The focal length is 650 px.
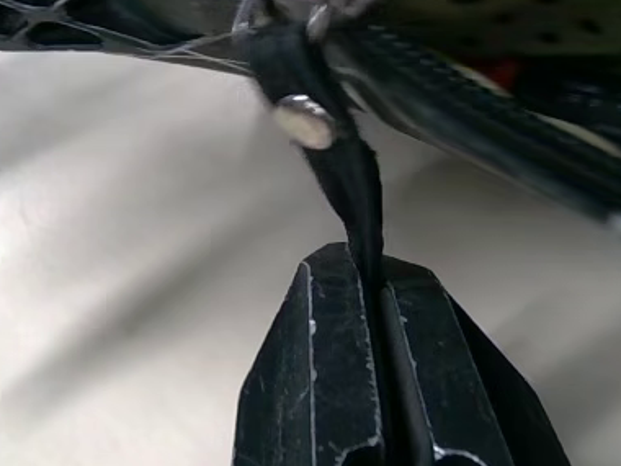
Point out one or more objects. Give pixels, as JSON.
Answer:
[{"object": "black pull cord", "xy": [344, 175]}]

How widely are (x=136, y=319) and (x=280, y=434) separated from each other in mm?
91

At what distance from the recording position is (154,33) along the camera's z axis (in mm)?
79

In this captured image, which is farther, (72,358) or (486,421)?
(72,358)

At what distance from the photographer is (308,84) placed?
66mm

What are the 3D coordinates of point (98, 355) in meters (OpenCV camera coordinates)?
(-0.047, 0.027, 0.144)

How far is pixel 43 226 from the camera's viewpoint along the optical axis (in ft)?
0.55

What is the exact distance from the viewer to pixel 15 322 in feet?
0.50

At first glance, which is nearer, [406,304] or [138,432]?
[406,304]

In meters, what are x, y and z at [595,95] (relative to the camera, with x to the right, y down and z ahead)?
(0.034, -0.016, 0.076)

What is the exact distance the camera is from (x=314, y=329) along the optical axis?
0.229 ft

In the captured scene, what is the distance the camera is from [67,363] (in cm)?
14.4

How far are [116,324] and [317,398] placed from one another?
0.10m

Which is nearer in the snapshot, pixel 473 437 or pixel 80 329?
pixel 473 437

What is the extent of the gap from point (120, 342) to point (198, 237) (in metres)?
0.03

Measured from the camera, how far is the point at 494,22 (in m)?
0.07

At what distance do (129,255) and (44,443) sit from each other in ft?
0.15

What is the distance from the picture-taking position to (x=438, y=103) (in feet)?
0.20
